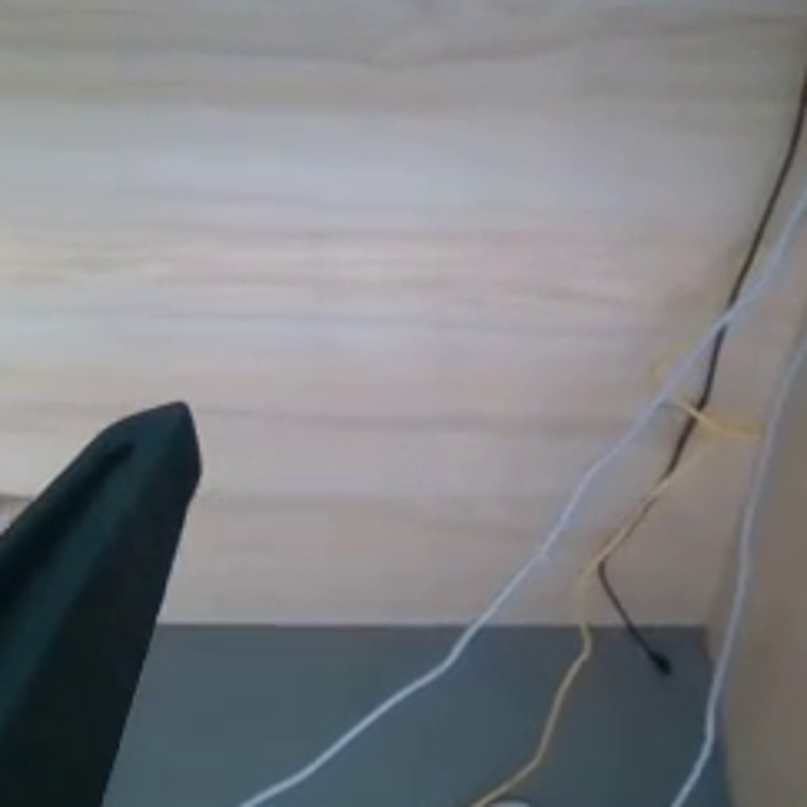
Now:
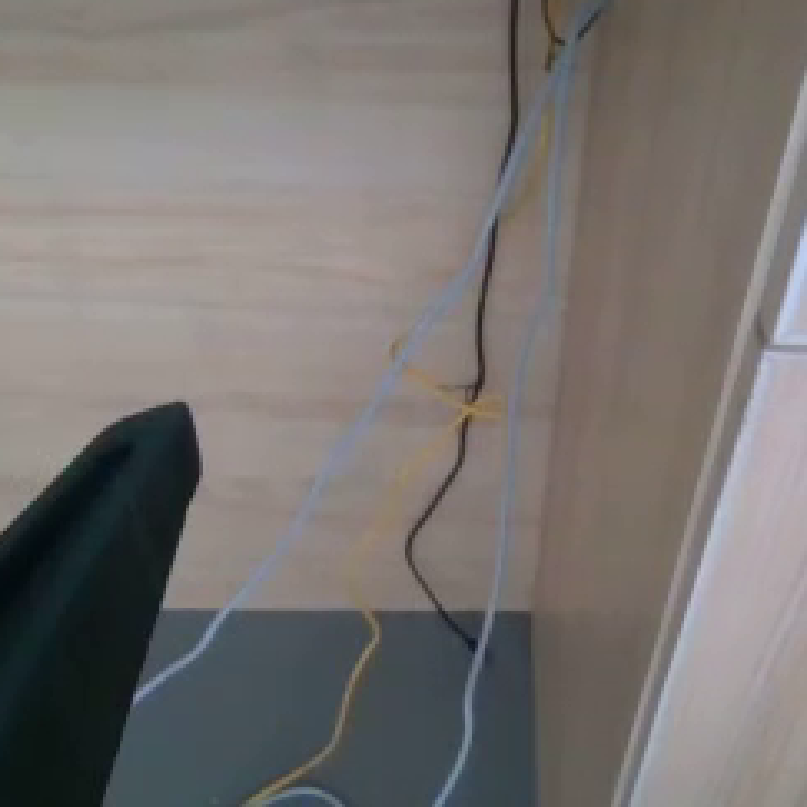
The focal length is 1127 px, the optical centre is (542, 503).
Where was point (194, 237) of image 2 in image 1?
[455, 260]
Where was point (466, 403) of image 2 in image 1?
[699, 422]
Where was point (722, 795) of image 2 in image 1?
out of view
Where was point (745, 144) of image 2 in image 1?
out of view
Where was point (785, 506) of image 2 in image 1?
out of view
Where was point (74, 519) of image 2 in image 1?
on the gripper
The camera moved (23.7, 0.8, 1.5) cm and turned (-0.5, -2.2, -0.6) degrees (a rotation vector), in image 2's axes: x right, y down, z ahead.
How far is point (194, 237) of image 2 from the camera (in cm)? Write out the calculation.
Match in image 1: (455, 260)
Lens distortion: small
With the camera's turn undone = (455, 260) rotated by (0.5, 2.2, 0.6) degrees = (501, 250)
Parallax in x = 501 - 194 = 307 px
Pixels from centre = 501 - 542 = -41 px
Depth = (focal length · move right - pixels from centre · move ahead) / parallax = (1127 · 23.7 - (-41) · 1.5) / 307 = (26709.9 - (-61.5)) / 307 = 26771.4 / 307 = 87.2 cm
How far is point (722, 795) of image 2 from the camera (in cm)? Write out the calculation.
Match in image 1: out of view, so can't triangulate
Estimated depth ≈ 55.2 cm
